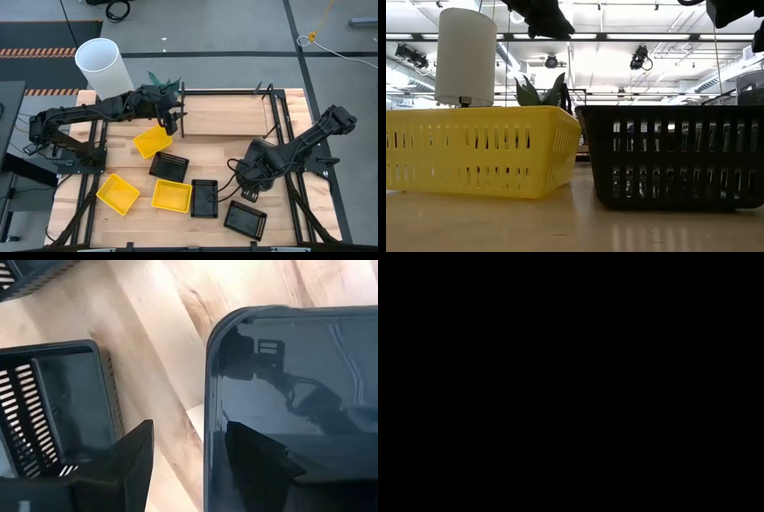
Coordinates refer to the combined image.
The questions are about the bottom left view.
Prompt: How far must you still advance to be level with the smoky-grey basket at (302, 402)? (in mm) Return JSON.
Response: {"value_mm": 92}

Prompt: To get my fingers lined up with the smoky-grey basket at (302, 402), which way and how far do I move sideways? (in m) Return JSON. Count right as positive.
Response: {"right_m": 0.106}

